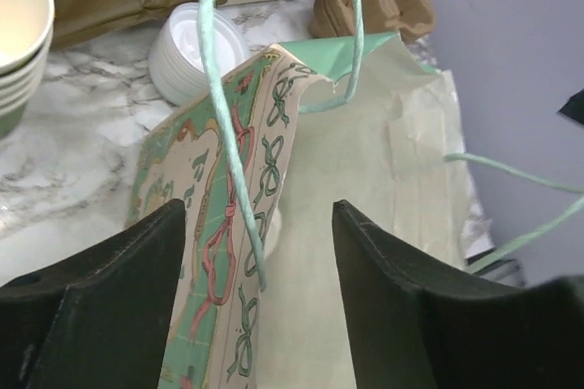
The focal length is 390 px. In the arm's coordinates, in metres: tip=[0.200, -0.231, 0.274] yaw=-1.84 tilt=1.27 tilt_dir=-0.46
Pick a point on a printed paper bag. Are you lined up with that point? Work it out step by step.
Printed paper bag: at (211, 345)
Spot straight below the gripper: (225, 221)
Error right in the picture ≈ -0.002 m
Error up in the picture ≈ -0.050 m
Picture right, in the arm's axes = (cos(yaw), sin(yaw)) = (cos(-1.84), sin(-1.84)) = (-0.266, -0.964)
Picture up, in the arm's axes = (-sin(yaw), cos(yaw)) = (0.964, -0.266)
Move = error right × picture right + error up × picture up = -0.002 × (-0.266, -0.964) + (-0.050) × (0.964, -0.266) = (-0.048, 0.015) m
Target = tip + move = (0.200, -0.231) + (-0.048, 0.015) = (0.152, -0.216) m
Length of the move = √((-0.048)² + 0.015²) = 0.050 m
Lined up (within 0.02 m)? 0.050 ≥ 0.02, so no
